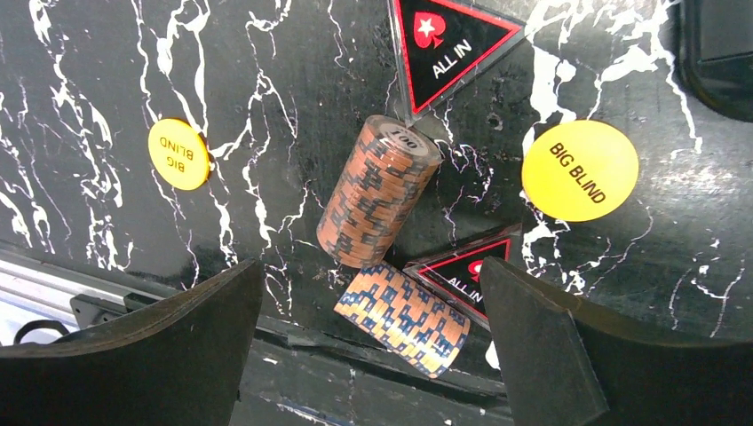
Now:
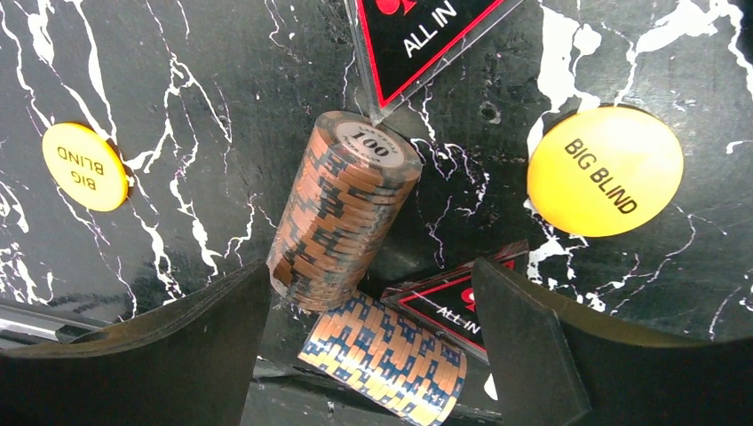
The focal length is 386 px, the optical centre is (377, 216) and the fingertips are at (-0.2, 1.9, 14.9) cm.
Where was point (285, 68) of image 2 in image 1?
[344, 83]
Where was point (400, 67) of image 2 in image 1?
[429, 85]
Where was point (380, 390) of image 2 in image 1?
[398, 338]
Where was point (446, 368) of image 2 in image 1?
[452, 325]
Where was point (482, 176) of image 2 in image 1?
[488, 170]
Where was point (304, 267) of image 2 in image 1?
[348, 229]
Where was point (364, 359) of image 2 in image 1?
[387, 311]
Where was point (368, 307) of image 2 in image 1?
[393, 272]
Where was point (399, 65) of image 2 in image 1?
[428, 83]
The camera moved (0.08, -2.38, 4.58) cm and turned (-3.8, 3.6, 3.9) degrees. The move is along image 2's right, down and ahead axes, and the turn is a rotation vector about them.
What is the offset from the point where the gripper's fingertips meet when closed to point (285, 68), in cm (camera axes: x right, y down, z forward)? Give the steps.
In image 1: (344, 83)
Lens distortion: small
Corrected for the turn = (344, 83) rotated by (3.8, -3.6, -3.9) degrees = (308, 56)
Disparity in x = 308 - 285 = 23 px
Pixels from centre = 308 - 377 = -69 px
Depth = (focal length × move right - pixels from centre × move ahead) / disparity = (386 × 0.08 - (-69) × 4.58) / 23 = (30.88 - (-316.02)) / 23 = 346.9 / 23 = 15.1 cm
Right of the camera = (x - centre x) × depth / focal length = (285 - 377) × 15.1 / 386 = -3.6 cm
Down from the camera = (y - centre y) × depth / focal length = (68 - 216) × 15.1 / 386 = -5.8 cm
From the fingertips = (right, down, depth) - fingertips = (-3.6, -5.8, 15.1) - (-0.2, 1.9, 14.9) = (-3.4, -7.7, 0.2) cm
Would the fingertips close on that exact spot? no
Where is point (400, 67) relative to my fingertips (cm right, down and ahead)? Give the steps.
In image 1: (429, 85)
Lens distortion: small
Corrected for the turn = (429, 85) rotated by (3.8, -3.6, -3.9) degrees = (395, 54)
Disparity in y = 54 - 67 = -13 px
Pixels from centre = 54 - 216 = -162 px
Depth = (focal length × move down - pixels from centre × move ahead) / disparity = (386 × (-2.38) - (-162) × 4.58) / (-13) = (-918.68 - (-741.96)) / (-13) = -176.72 / (-13) = 13.6 cm
Right of the camera = (x - centre x) × depth / focal length = (400 - 377) × 13.6 / 386 = 0.8 cm
Down from the camera = (y - centre y) × depth / focal length = (67 - 216) × 13.6 / 386 = -5.2 cm
From the fingertips = (right, down, depth) - fingertips = (0.8, -5.2, 13.6) - (-0.2, 1.9, 14.9) = (1.0, -7.1, -1.3) cm
Would the fingertips close on that exact spot? no
